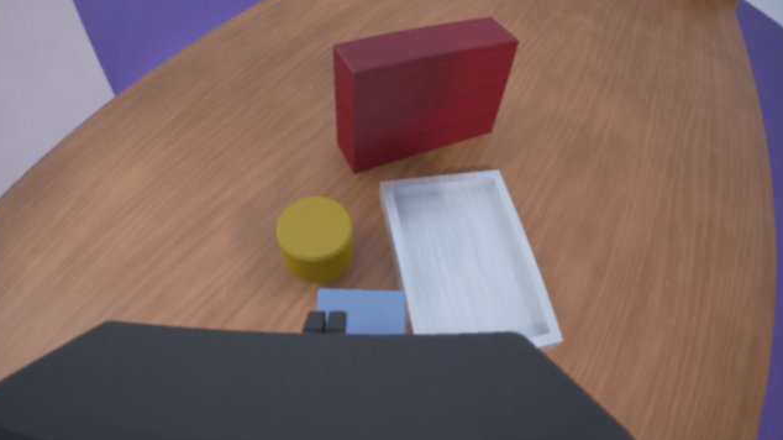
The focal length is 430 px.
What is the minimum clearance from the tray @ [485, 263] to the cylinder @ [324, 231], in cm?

roughly 2.0 centimeters

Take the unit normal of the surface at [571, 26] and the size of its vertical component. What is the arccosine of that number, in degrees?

roughly 0°

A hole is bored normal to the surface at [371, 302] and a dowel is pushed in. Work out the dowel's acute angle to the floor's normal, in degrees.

roughly 0°

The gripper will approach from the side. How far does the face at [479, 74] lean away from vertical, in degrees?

roughly 0°

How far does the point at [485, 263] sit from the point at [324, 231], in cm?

roughly 8.6 centimeters

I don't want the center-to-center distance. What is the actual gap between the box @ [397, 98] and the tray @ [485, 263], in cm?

roughly 2.0 centimeters

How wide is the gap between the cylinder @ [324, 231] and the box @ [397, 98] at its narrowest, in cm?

roughly 3.8 centimeters

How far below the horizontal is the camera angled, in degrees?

roughly 56°

